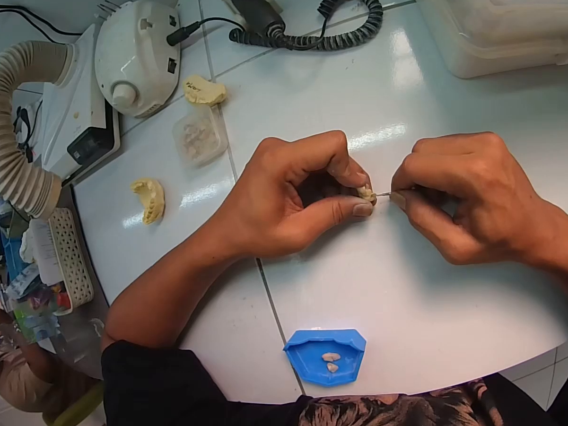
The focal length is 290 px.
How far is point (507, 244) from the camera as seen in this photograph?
15.2 centimetres

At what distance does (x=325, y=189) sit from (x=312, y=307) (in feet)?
0.395

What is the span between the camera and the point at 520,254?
0.507 feet

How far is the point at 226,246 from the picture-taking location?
0.230 metres

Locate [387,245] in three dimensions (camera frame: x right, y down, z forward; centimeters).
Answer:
(9.3, 3.0, 24.9)

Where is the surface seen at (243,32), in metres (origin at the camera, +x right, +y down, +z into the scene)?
(-0.047, -0.194, 0.269)

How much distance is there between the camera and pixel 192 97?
11.45 inches

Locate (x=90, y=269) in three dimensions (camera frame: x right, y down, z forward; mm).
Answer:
(-356, 109, 439)

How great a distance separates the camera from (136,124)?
34.9cm

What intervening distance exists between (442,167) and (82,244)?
0.550m

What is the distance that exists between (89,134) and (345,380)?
420 mm

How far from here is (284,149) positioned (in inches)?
7.71

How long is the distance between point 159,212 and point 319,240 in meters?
0.194

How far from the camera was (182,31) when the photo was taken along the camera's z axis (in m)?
0.279

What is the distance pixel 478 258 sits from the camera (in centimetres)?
16.7

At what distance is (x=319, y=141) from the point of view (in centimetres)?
19.1
